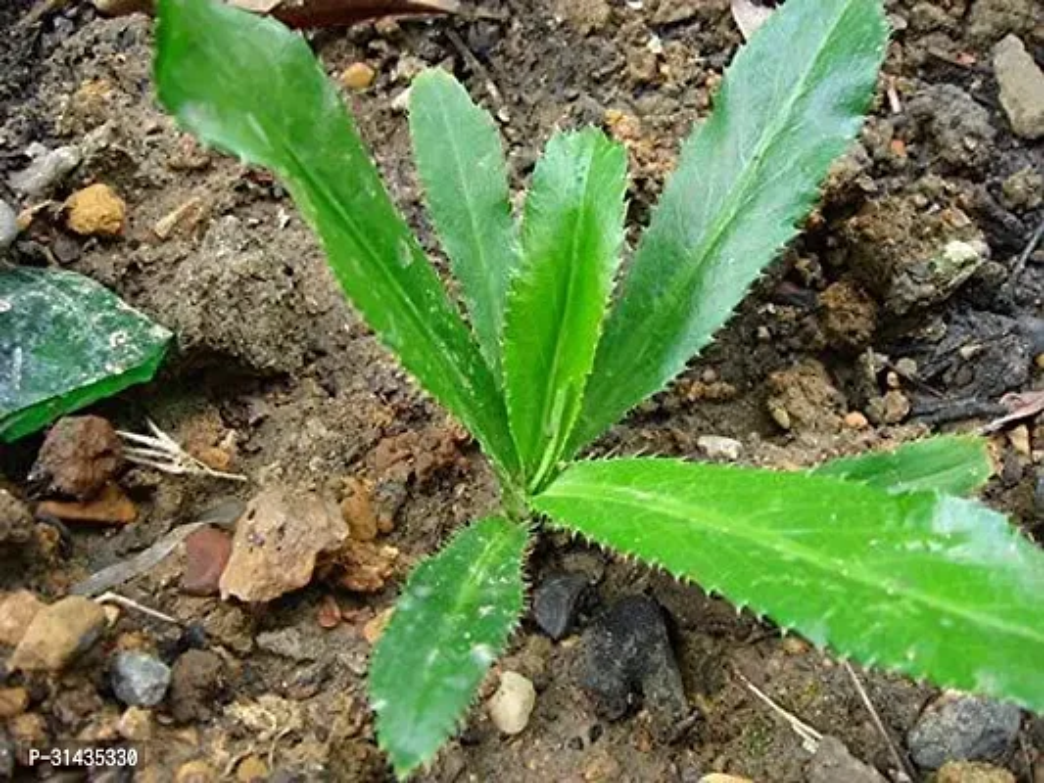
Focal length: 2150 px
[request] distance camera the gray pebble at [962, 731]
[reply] About 0.441 m.
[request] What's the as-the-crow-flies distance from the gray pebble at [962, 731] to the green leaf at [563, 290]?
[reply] About 0.123 m.
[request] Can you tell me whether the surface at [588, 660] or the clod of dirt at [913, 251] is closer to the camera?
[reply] The surface at [588, 660].
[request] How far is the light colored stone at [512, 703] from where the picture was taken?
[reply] About 0.443 m.
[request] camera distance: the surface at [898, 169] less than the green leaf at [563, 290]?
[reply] No.
